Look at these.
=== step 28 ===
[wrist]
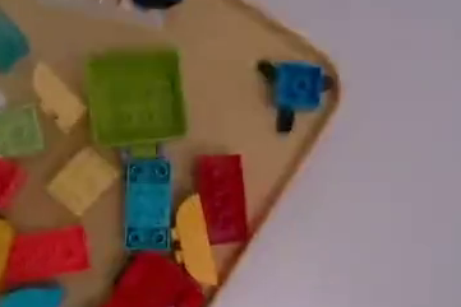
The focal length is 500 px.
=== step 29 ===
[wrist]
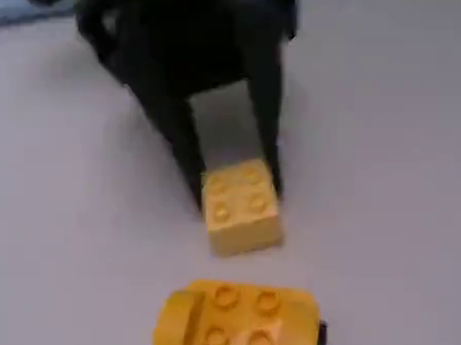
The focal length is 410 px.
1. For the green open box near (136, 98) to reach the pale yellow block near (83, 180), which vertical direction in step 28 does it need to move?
Down.
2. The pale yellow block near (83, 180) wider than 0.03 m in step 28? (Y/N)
Y.
